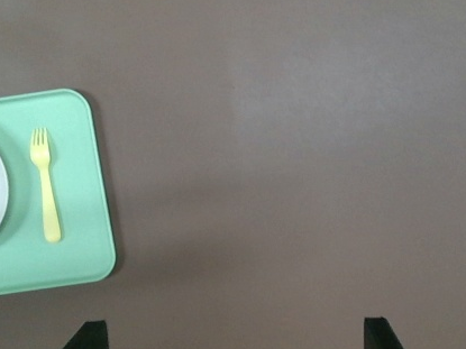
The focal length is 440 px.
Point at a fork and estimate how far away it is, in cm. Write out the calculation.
Location: (39, 139)
Edges: (37, 129), (52, 242)
Size in the image = √((52 − 37)² + (242 − 129)²) = 114 px
Physical size ≈ 15.5 cm
Distance from the camera = focal length × physical size ÷ size in the image = 440 × 15.5 ÷ 114 = 59.8 cm
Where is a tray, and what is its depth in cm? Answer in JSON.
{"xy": [17, 263], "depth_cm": 59.8}
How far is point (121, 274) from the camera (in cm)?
60.6
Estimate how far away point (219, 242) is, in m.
0.604
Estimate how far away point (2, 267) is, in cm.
59.8
